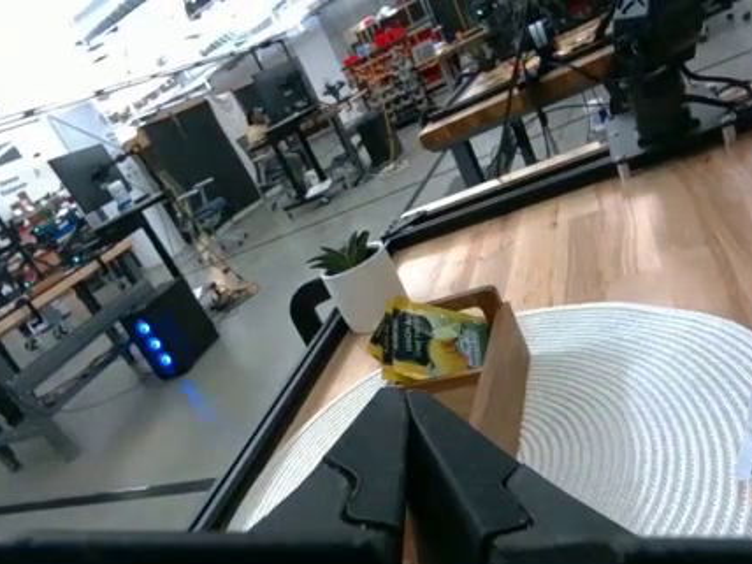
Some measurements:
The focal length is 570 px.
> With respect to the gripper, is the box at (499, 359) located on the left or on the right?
right
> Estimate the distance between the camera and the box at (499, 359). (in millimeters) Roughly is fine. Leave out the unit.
385
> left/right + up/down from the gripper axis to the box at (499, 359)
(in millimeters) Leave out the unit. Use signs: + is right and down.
82, 100
